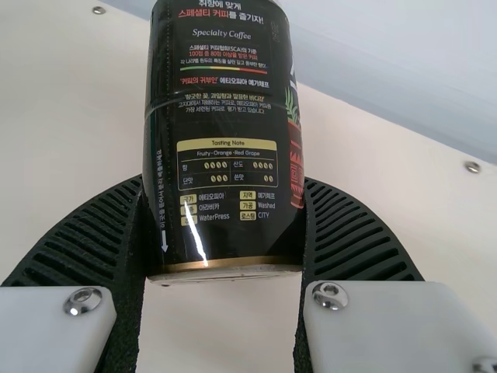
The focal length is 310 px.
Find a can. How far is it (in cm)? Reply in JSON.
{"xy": [223, 159], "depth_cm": 9.4}
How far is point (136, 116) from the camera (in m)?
0.263
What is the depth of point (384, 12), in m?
0.292
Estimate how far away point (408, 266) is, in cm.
7.6
